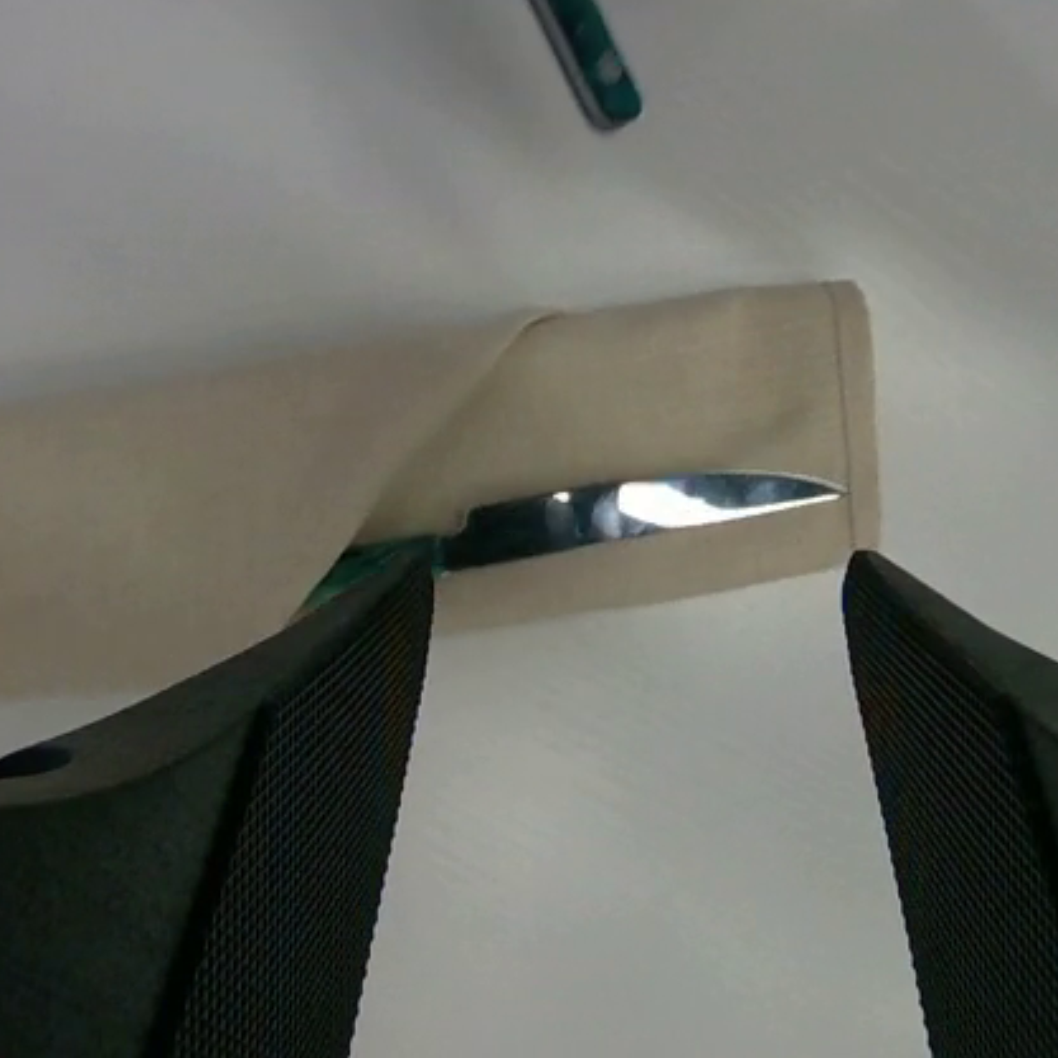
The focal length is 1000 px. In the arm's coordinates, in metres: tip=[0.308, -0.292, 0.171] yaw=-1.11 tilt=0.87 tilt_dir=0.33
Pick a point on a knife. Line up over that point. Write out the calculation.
Knife: at (584, 516)
Spot straight below the gripper: (564, 510)
Error right in the image ~ 0.006 m
Error up in the image ~ -0.001 m
Image right, in the arm's axes = (cos(yaw), sin(yaw)) = (cos(-1.11), sin(-1.11)) = (0.445, -0.896)
Image up, in the arm's axes = (-sin(yaw), cos(yaw)) = (0.896, 0.445)
Move = error right * image right + error up * image up = 0.006 * (0.445, -0.896) + (-0.001) * (0.896, 0.445) = (0.002, -0.006) m
Target = tip + move = (0.308, -0.292) + (0.002, -0.006) = (0.310, -0.298) m
Length of the move = sqrt(0.002**2 + (-0.006)**2) = 0.006 m
Lined up already (within 0.02 m)? 0.006 < 0.02, so yes
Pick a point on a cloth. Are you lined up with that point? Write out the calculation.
Cloth: at (92, 541)
Spot straight below the gripper: (564, 510)
Error right in the image ~ -0.123 m
Error up in the image ~ -0.006 m
Image right, in the arm's axes = (cos(yaw), sin(yaw)) = (cos(-1.11), sin(-1.11)) = (0.445, -0.896)
Image up, in the arm's axes = (-sin(yaw), cos(yaw)) = (0.896, 0.445)
Move = error right * image right + error up * image up = -0.123 * (0.445, -0.896) + (-0.006) * (0.896, 0.445) = (-0.060, 0.108) m
Target = tip + move = (0.308, -0.292) + (-0.060, 0.108) = (0.248, -0.184) m
Length of the move = sqrt((-0.060)**2 + 0.108**2) = 0.124 m
Lined up (within 0.02 m)? 0.124 >= 0.02, so no
